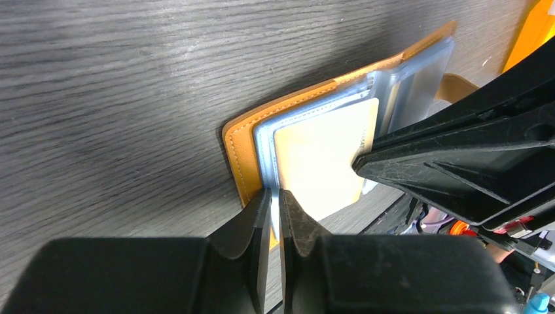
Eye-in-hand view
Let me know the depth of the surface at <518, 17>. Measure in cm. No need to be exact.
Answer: 34
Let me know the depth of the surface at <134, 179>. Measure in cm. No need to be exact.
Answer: 10
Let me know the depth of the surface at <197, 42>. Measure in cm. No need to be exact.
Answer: 9
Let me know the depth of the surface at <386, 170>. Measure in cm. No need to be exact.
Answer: 15
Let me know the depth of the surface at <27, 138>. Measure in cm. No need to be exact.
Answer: 7
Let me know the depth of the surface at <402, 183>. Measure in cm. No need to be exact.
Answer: 16
